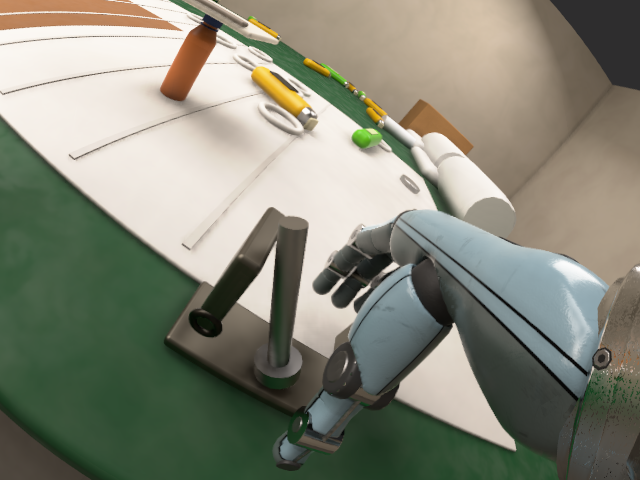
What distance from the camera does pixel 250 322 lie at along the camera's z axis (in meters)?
0.221

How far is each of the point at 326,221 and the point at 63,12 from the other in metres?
0.631

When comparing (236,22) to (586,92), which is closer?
(236,22)

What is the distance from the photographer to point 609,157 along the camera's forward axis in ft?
5.816

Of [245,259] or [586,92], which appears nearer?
[245,259]

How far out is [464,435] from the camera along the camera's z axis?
0.284 meters

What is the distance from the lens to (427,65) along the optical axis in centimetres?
231.7

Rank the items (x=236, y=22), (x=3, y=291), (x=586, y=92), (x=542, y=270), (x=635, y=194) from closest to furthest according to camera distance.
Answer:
(x=542, y=270) → (x=3, y=291) → (x=236, y=22) → (x=635, y=194) → (x=586, y=92)

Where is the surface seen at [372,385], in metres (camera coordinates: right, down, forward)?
(0.019, 0.052, 0.108)

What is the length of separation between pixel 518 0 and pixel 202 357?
319.2 centimetres

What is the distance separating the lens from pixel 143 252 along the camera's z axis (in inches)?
8.35

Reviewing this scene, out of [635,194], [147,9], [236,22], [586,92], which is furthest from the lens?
[586,92]

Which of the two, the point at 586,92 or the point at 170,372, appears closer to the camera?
the point at 170,372

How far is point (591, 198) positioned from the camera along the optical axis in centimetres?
180.8

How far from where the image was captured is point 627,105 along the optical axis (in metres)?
1.727

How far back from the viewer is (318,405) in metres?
0.122

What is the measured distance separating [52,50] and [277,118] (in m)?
0.425

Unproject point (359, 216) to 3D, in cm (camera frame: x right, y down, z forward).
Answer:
(6.1, -3.6, 50.2)

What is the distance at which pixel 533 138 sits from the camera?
243.5 cm

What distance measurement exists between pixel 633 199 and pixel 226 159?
2.425 meters

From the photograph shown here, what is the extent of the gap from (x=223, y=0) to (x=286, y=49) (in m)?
1.170

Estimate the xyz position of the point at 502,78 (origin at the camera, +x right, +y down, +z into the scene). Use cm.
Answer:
(155.2, -137.3, 224.2)

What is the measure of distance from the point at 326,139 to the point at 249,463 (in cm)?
66.1
